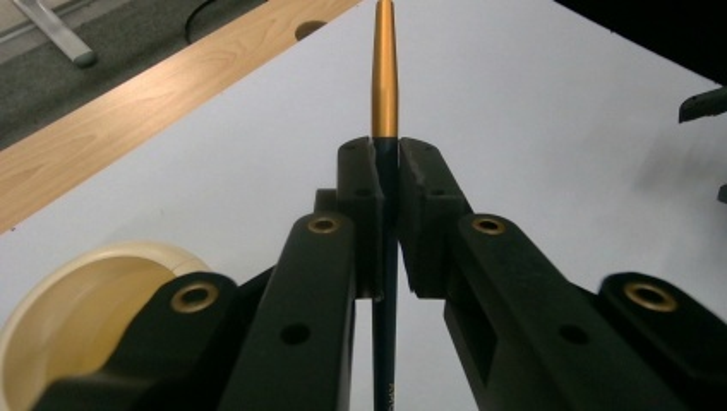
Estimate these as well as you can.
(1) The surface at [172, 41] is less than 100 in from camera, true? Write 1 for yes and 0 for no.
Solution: 1
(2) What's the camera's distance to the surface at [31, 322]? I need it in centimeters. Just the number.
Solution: 16.9
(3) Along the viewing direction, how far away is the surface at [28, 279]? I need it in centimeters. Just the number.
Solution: 26.9
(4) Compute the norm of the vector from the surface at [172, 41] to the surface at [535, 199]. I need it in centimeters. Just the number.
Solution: 149.0
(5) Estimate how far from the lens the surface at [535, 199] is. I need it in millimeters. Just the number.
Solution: 333
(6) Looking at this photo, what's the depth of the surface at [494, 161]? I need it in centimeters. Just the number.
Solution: 34.8
